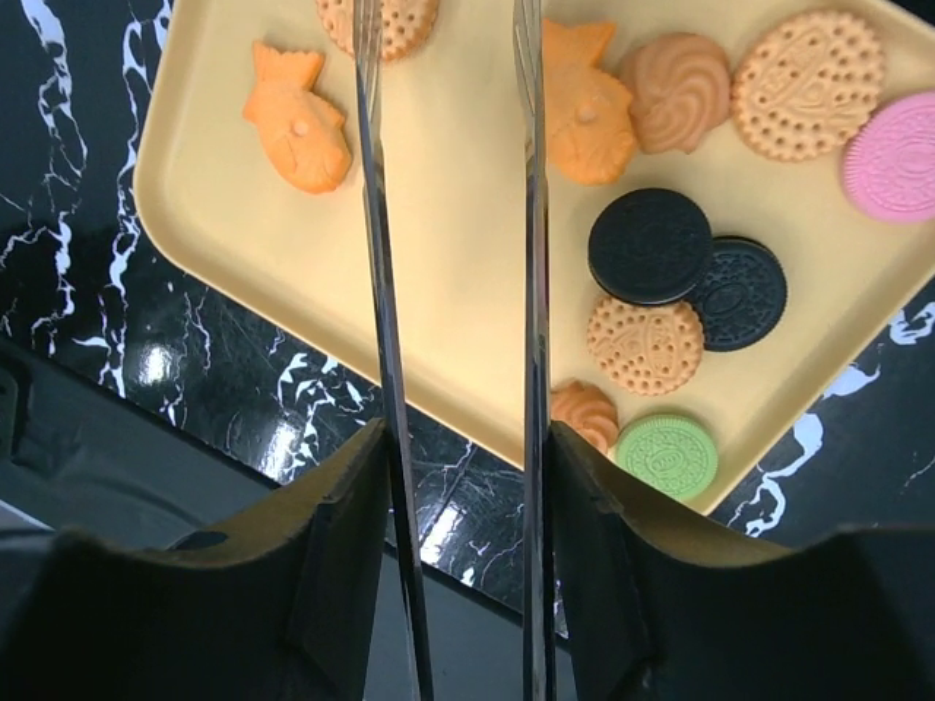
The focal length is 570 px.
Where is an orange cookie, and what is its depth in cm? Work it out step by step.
Position in the image: (807, 86)
Edges: (762, 39), (855, 132)
Size in the image = sqrt((855 - 762)^2 + (132 - 39)^2) = 132 px
Actual size: about 4.6 cm
Depth = focal length * actual size / size in the image = 570 * 4.6 / 132 = 19.9 cm
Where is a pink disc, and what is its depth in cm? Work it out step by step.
Position in the image: (891, 156)
Edges: (888, 105), (888, 221)
Size in the image = 221 - 105 = 116 px
Actual size: about 4.0 cm
Depth = focal length * actual size / size in the image = 570 * 4.0 / 116 = 19.7 cm
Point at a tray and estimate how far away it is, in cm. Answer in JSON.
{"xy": [281, 249], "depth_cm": 27.0}
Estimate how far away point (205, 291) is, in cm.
29.1
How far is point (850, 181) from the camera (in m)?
0.205
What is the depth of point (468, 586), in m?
0.326
